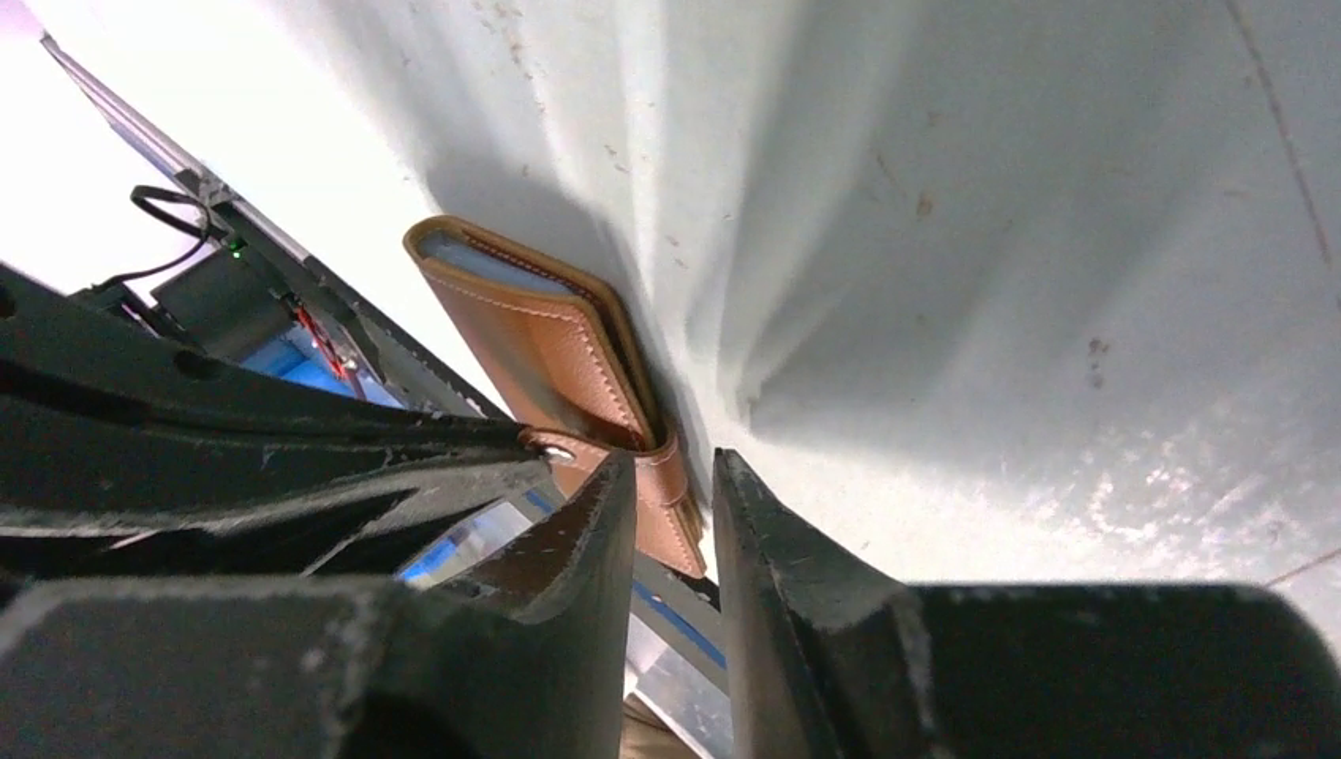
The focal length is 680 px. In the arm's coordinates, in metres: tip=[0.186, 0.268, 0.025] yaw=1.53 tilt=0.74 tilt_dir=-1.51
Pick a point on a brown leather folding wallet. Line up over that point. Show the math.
Brown leather folding wallet: pixel (538, 315)
Spot straight below the gripper: (715, 420)
Error right in the picture ≈ -0.038 m
Error up in the picture ≈ 0.020 m
Picture right, in the arm's axes = (cos(yaw), sin(yaw)) = (cos(1.53), sin(1.53)) = (0.041, 0.999)
Picture up, in the arm's axes = (-sin(yaw), cos(yaw)) = (-0.999, 0.041)
Move = error right × picture right + error up × picture up = -0.038 × (0.041, 0.999) + 0.020 × (-0.999, 0.041) = (-0.022, -0.037) m
Goal = tip + move = (0.186, 0.268) + (-0.022, -0.037) = (0.164, 0.231) m
Length of the move = √((-0.022)² + (-0.037)²) = 0.043 m
Already lined up (within 0.02 m)? 0.043 ≥ 0.02, so no
